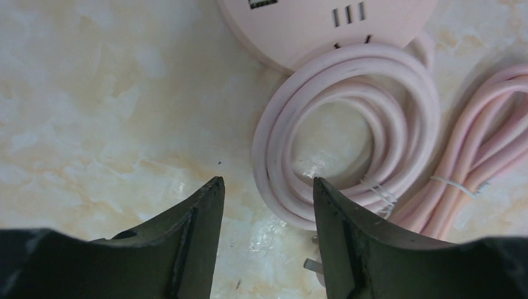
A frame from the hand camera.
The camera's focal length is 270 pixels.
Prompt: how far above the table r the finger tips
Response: 2.1 cm

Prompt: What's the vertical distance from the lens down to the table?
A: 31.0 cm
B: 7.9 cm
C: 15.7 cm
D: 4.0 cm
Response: C

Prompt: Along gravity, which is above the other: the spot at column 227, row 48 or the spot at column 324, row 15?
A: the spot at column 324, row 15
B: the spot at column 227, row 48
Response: A

